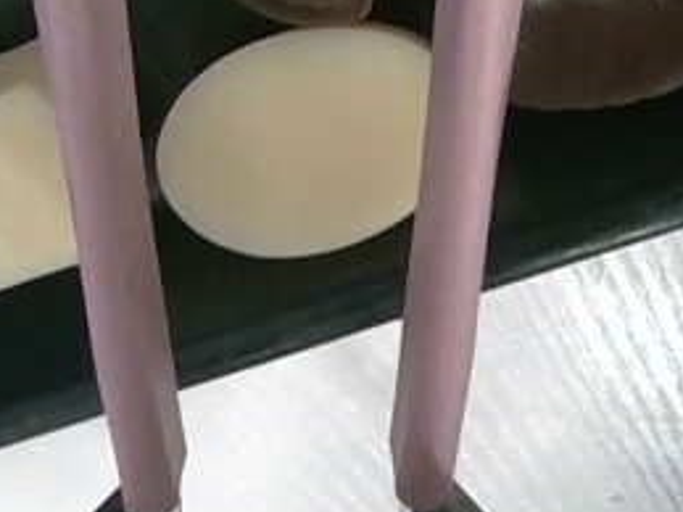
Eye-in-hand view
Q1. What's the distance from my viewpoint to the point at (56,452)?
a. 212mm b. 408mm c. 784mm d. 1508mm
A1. a. 212mm

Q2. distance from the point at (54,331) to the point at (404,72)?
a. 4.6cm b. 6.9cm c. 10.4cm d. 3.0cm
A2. b. 6.9cm

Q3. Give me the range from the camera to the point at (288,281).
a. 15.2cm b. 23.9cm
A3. a. 15.2cm

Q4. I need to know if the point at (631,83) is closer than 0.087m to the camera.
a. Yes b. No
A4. b. No

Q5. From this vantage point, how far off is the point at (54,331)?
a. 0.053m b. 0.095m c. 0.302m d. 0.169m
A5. d. 0.169m

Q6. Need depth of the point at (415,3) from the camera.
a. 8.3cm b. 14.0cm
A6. b. 14.0cm

